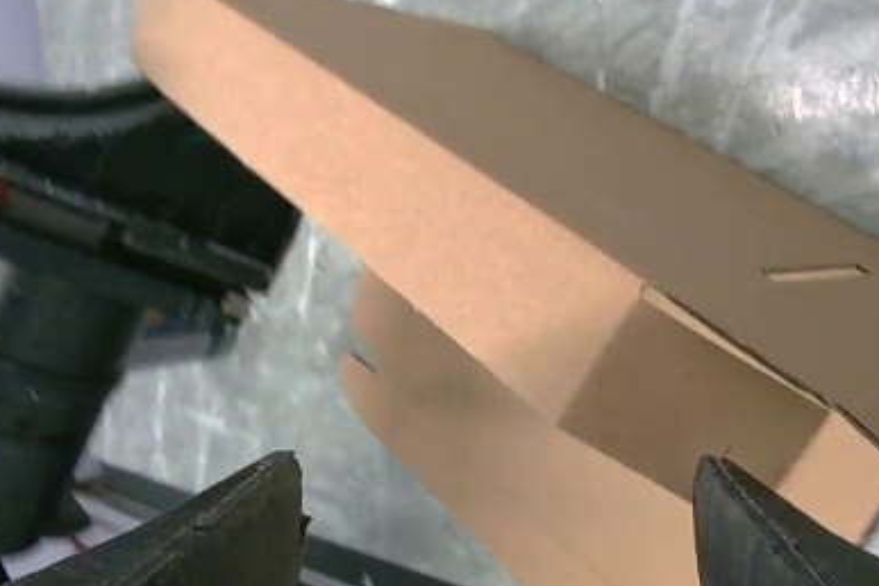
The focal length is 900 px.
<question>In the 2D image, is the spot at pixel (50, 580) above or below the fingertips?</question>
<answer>below</answer>
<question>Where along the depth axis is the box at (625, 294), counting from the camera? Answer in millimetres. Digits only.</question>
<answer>158</answer>
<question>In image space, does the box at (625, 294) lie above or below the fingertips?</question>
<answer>above</answer>
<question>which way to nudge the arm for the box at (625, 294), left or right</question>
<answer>right</answer>
